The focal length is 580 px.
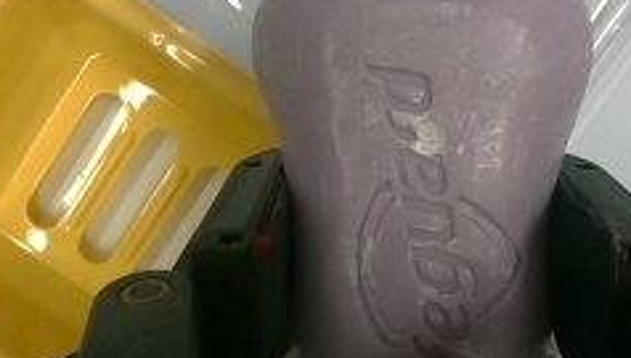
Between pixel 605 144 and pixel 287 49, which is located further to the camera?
pixel 605 144

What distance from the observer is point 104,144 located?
162mm

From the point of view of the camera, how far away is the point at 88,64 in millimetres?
158

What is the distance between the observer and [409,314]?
72 millimetres

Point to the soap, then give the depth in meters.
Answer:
(422,218), 0.074 meters

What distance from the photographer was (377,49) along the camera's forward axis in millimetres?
77

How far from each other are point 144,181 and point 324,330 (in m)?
0.10

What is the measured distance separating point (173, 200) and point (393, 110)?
0.329 ft

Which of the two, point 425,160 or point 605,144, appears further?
point 605,144

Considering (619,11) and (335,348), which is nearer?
(335,348)

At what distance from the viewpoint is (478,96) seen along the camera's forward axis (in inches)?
2.90

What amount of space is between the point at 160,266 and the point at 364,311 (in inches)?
4.09

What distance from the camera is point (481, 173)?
0.07 metres

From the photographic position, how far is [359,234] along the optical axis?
76 mm

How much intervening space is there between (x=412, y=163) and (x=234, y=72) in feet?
0.23

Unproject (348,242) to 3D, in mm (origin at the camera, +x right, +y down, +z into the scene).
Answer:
(5, 8, 76)

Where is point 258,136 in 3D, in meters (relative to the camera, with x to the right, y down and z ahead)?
(-0.014, -0.011, 0.149)

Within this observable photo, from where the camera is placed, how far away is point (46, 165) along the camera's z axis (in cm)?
16.3
